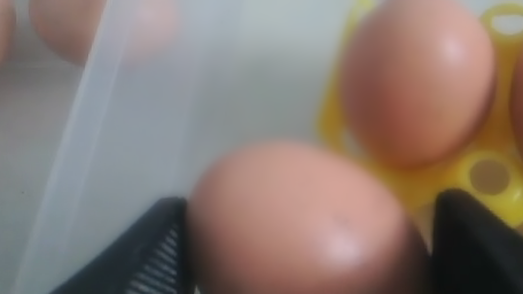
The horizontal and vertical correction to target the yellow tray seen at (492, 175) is forty-five millimetres right and three millimetres up.
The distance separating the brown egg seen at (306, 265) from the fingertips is twenty-four millimetres.
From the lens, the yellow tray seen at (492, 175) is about one hundred thirty-nine millimetres away.
